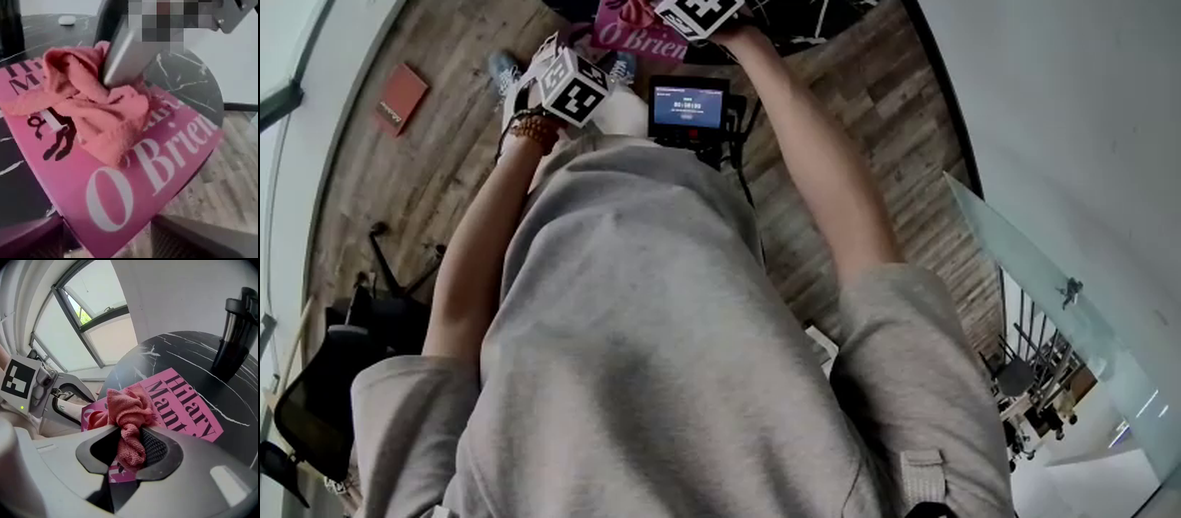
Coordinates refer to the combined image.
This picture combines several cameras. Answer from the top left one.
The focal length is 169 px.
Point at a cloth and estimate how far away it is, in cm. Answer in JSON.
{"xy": [83, 106], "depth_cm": 12.7}
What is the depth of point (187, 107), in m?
0.170
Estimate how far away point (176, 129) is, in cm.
14.7
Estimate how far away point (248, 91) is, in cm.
140.5
